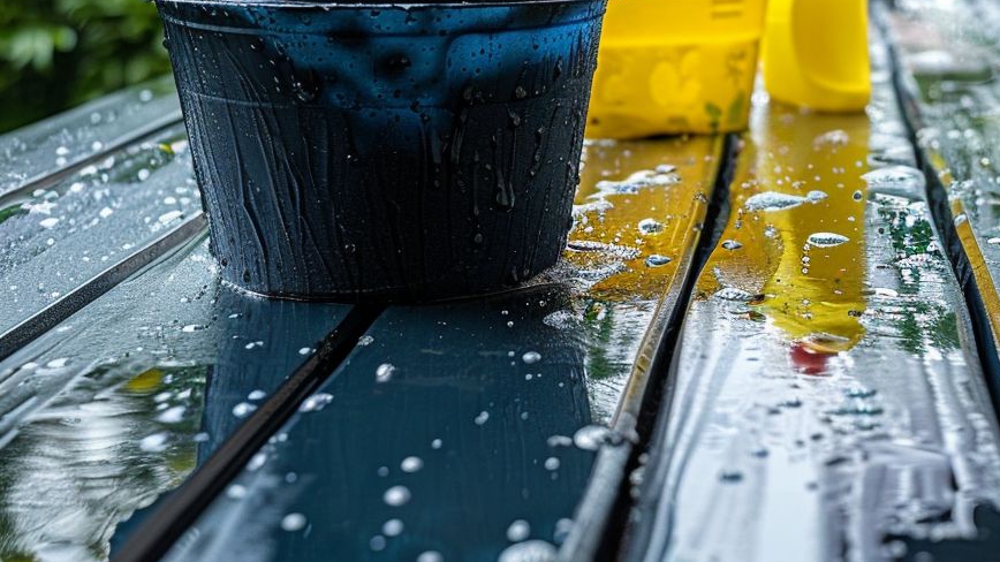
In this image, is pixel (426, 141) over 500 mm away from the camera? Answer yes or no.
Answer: yes
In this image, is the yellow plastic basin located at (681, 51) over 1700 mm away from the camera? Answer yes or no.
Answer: no
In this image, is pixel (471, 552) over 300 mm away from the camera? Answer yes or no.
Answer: yes
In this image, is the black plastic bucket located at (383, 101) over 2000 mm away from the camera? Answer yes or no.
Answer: no
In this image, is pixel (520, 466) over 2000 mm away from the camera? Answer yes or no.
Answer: no
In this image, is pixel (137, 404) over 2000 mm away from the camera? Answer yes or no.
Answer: no
